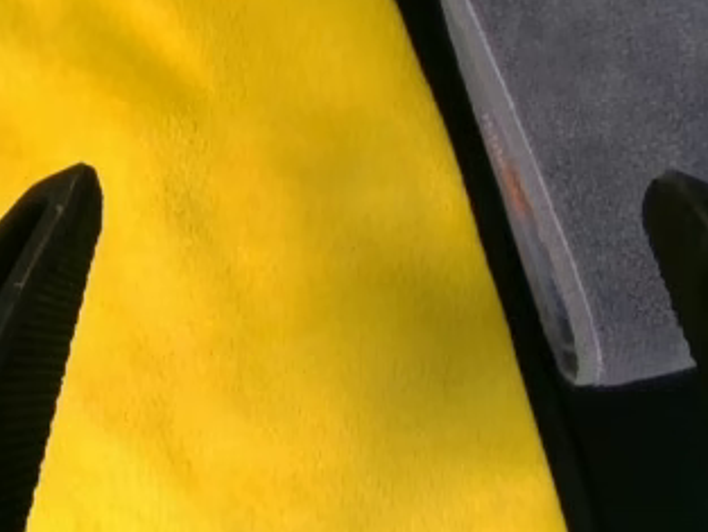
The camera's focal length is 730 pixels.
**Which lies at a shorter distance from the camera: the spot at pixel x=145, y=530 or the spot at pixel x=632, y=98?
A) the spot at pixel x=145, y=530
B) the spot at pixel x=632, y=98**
B

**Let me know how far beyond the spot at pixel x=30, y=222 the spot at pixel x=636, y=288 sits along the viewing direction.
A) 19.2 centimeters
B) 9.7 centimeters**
B

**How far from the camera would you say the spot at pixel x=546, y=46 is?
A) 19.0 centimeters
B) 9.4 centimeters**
A

